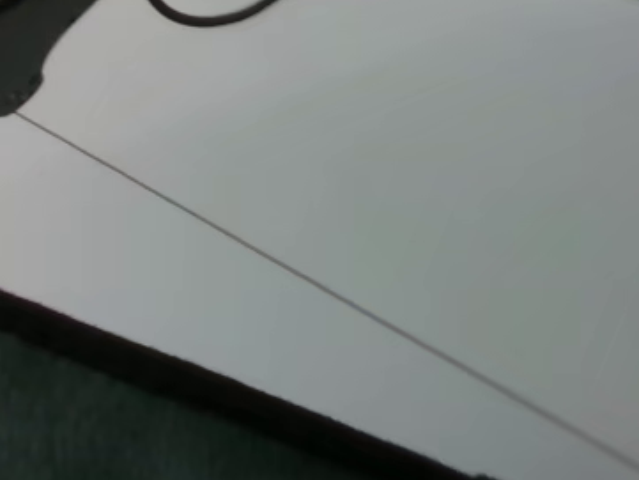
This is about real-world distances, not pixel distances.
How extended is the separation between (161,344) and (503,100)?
0.926 ft

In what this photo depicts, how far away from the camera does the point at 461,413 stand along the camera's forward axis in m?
0.569

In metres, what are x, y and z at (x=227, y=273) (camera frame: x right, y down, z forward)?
(-0.053, 0.019, 0.619)

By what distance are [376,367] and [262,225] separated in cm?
11.6

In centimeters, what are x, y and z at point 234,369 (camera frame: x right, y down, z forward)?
(-4.6, 7.0, 58.1)

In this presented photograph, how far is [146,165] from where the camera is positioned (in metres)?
0.666

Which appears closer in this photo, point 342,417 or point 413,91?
point 342,417

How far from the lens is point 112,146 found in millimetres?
674

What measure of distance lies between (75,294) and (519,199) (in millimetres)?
270

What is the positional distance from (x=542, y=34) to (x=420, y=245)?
0.680 feet

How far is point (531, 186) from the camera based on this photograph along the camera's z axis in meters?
0.664

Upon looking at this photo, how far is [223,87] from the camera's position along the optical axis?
71.0 centimetres

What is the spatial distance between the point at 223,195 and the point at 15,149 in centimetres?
13.2

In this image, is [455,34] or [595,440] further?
[455,34]

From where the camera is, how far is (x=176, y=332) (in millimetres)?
593

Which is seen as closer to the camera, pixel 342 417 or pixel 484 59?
pixel 342 417

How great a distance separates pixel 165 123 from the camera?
27.13 inches

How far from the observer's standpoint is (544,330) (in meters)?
0.601

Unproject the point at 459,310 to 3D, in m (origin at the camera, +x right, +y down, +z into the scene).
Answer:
(0.079, 0.040, 0.608)

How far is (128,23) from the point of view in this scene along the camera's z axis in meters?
0.743

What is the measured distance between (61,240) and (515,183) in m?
0.275
